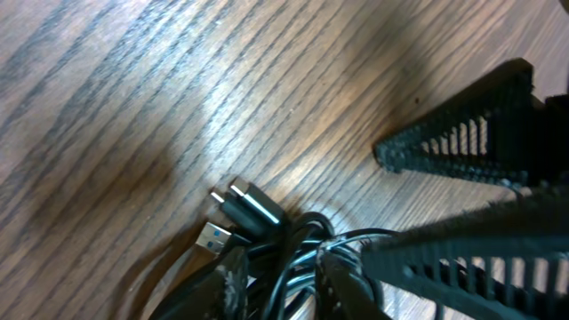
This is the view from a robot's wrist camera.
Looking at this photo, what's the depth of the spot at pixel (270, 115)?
14.1 centimeters.

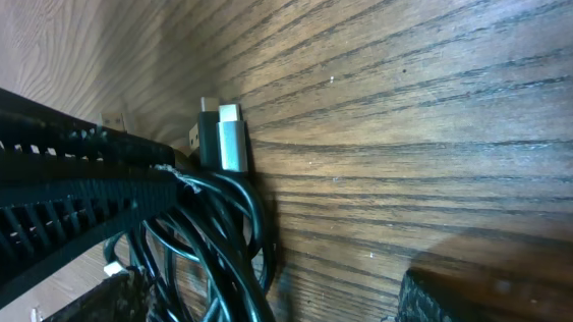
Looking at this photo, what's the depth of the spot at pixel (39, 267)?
10.4 centimeters.

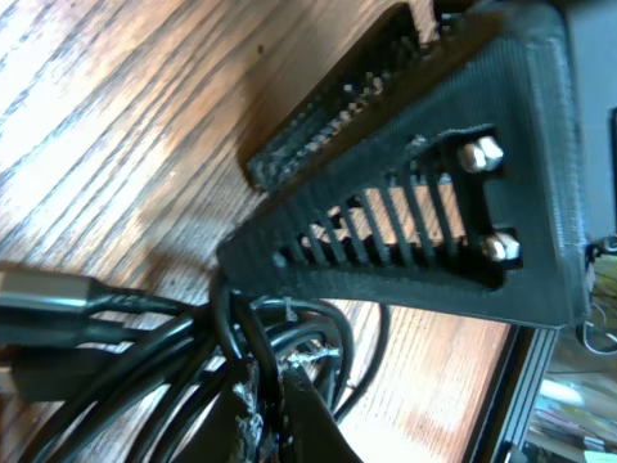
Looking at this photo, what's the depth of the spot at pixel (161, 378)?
11.0 centimeters.

